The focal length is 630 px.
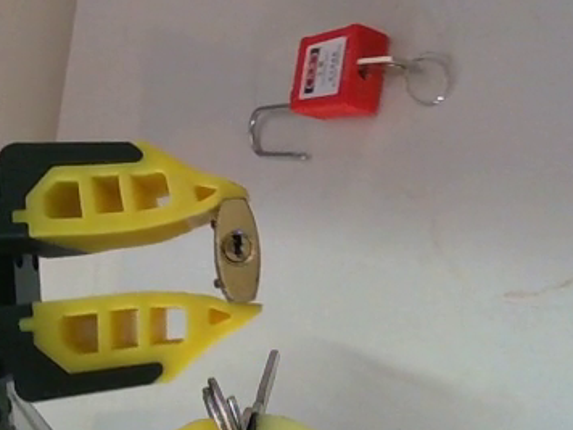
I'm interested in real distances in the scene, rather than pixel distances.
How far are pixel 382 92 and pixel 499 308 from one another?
0.383 ft

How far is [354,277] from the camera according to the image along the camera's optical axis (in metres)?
0.299

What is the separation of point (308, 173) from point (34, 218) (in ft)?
0.628

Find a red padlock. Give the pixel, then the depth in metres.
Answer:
(338, 71), 0.296 metres

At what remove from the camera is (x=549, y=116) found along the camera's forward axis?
0.759 feet

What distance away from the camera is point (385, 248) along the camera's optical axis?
28.6cm

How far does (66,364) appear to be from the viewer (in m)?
0.161

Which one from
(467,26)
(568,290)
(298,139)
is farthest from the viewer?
(298,139)

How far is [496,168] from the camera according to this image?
24.6 cm

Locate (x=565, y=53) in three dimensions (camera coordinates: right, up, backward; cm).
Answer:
(9.7, 5.6, -23.0)

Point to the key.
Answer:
(263, 382)

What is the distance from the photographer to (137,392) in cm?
47.2

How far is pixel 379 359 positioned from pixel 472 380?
48 mm

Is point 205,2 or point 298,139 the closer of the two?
point 298,139

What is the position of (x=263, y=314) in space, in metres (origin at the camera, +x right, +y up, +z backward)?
(-0.013, -0.056, -0.353)

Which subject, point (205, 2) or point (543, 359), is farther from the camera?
point (205, 2)

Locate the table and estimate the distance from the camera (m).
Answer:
(562, 132), 0.227 m

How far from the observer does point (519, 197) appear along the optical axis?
23.7 cm

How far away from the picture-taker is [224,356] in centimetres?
37.9

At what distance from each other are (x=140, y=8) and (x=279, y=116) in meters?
0.273
